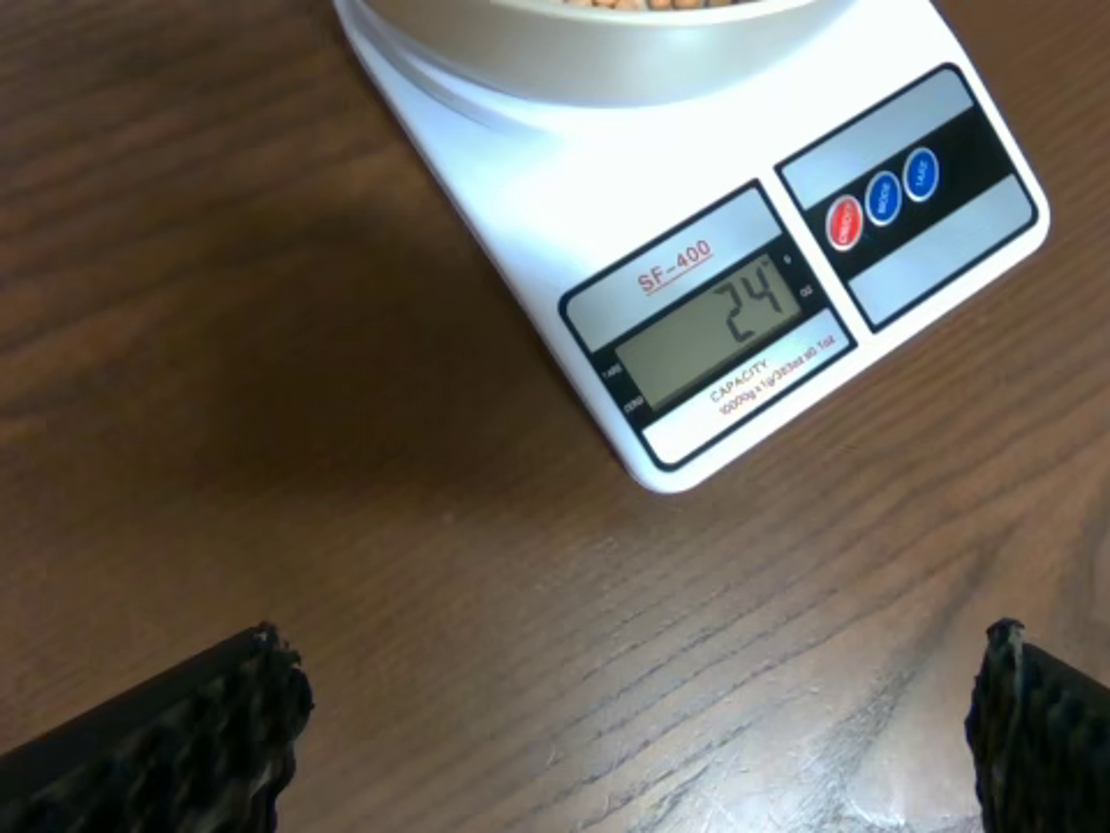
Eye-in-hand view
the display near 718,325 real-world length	5.1 centimetres
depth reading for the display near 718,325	20.5 centimetres
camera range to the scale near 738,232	20.7 centimetres
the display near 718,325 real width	2.0 centimetres
